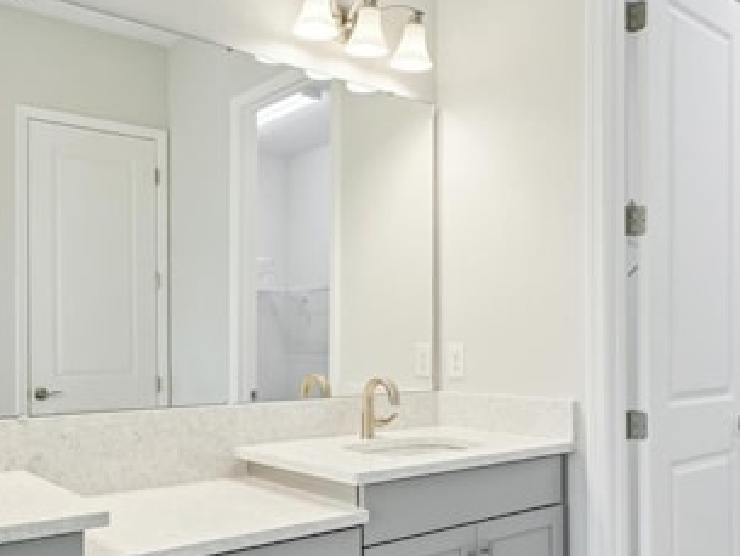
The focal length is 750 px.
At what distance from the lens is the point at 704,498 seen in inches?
97.8

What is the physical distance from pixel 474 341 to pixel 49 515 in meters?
1.60

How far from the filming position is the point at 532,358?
2375mm

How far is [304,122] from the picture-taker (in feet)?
7.79

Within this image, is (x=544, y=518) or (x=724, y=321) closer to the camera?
(x=544, y=518)

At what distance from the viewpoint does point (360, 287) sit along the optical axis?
250 centimetres

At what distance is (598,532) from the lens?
2.20m

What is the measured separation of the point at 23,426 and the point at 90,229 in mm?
519

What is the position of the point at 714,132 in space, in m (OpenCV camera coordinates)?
(1.13, -0.47, 2.68)

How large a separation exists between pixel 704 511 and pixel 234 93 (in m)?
1.96

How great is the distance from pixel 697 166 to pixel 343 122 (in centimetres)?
115

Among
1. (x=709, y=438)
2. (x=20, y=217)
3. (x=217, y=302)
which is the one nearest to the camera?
(x=20, y=217)

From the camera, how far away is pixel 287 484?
194 centimetres

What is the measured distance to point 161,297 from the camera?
6.47 feet

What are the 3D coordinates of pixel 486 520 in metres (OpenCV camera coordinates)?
(0.30, 0.65, 2.01)

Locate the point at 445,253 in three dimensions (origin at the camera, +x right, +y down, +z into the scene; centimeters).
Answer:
(25, -8, 266)

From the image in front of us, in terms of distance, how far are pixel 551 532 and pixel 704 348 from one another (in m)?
0.82

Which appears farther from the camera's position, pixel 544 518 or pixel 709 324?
pixel 709 324

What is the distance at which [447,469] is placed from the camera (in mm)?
1893

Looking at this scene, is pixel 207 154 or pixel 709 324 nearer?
pixel 207 154

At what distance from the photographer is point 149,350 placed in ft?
6.33

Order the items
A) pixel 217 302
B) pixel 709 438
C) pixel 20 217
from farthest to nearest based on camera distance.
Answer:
pixel 709 438
pixel 217 302
pixel 20 217

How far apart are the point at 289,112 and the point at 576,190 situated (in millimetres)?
883
